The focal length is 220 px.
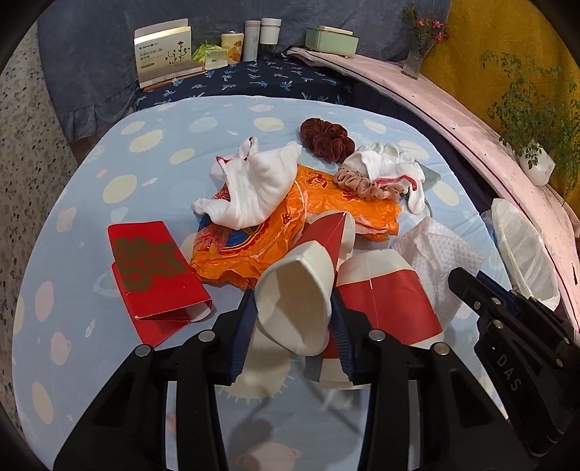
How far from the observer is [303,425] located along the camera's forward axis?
111mm

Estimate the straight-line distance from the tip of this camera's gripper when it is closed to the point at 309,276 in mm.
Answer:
37

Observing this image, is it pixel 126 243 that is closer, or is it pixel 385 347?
pixel 385 347

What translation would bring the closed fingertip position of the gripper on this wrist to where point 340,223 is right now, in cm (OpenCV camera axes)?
(3.2, -4.2, 0.7)

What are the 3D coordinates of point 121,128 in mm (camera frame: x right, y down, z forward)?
(-327, -207, 302)

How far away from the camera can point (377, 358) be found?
66mm

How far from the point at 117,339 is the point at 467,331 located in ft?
1.058

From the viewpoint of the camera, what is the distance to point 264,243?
0.553 ft

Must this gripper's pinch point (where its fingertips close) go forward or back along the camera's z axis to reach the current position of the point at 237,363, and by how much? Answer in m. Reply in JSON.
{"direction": "back", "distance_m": 0.060}

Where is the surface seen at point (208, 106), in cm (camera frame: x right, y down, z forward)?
(-14.9, -23.5, 33.7)

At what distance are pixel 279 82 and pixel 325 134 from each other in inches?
16.59

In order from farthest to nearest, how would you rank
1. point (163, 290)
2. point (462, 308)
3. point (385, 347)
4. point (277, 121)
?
point (277, 121) → point (462, 308) → point (163, 290) → point (385, 347)

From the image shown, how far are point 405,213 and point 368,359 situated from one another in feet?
0.691

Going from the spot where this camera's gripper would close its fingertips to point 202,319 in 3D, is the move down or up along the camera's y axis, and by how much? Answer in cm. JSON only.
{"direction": "down", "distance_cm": 2.8}

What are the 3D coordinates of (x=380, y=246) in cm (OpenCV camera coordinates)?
(8.7, 1.1, 20.3)

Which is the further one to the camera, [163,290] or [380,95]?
[380,95]

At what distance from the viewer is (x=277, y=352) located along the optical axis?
0.465 ft

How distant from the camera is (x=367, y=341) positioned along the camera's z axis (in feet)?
0.239

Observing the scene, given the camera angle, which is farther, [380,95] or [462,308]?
[380,95]

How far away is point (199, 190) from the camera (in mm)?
217

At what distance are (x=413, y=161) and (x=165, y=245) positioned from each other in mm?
297

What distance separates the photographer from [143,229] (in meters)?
0.150

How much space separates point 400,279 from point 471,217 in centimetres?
24.5

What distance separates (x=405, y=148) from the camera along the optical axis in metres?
0.326

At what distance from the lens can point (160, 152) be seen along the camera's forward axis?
0.253 meters

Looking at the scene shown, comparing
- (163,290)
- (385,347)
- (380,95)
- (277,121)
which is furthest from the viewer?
(380,95)

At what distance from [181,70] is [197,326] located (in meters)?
0.723
